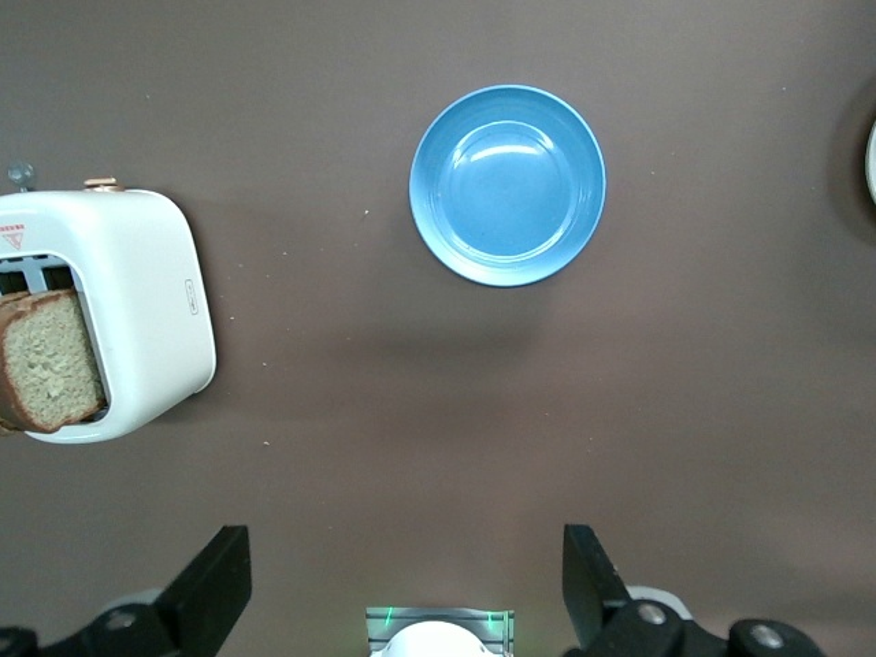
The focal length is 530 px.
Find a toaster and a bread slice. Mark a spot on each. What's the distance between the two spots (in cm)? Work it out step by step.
Toaster: pixel (104, 240), depth ≈ 44.8 cm
Bread slice: pixel (49, 377), depth ≈ 42.7 cm
Gap across the image ≈ 11.9 cm
Depth gap = 44.8 − 42.7 = 2.1 cm
Distance = √(gap across the image² + depth gap²) = √(11.9² + 2.1²) = 12.1 cm
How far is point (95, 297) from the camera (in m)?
0.444
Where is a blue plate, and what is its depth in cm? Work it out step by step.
Position in the image: (509, 167)
Opposite edges: (507, 86), (507, 285)
Apparent size = 285 − 86 = 199 px
Physical size ≈ 19.7 cm
Distance = focal length × physical size ÷ apparent size = 530 × 19.7 ÷ 199 = 52.5 cm
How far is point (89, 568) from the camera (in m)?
0.704
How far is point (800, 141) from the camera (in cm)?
53.6
